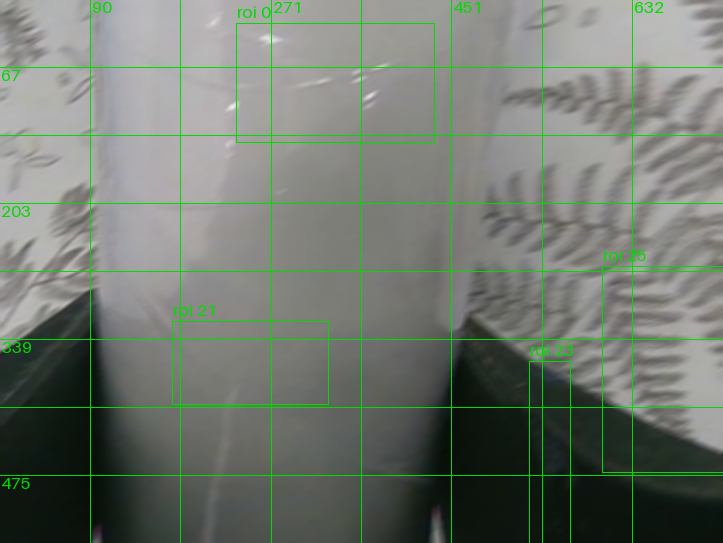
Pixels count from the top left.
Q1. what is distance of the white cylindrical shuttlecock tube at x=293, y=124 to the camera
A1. 3.4 in

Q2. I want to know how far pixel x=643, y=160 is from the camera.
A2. 7.3 in

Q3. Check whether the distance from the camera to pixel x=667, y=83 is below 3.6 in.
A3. No

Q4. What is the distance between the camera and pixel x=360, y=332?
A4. 3.8 in

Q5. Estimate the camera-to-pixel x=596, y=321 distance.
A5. 7.8 in

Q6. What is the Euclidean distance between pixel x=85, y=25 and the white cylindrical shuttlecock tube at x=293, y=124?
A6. 5.8 in

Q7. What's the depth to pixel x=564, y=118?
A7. 7.4 in

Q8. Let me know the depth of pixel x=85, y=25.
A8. 8.1 in

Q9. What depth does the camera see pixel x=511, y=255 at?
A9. 7.8 in

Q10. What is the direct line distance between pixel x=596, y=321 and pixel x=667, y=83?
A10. 2.3 in

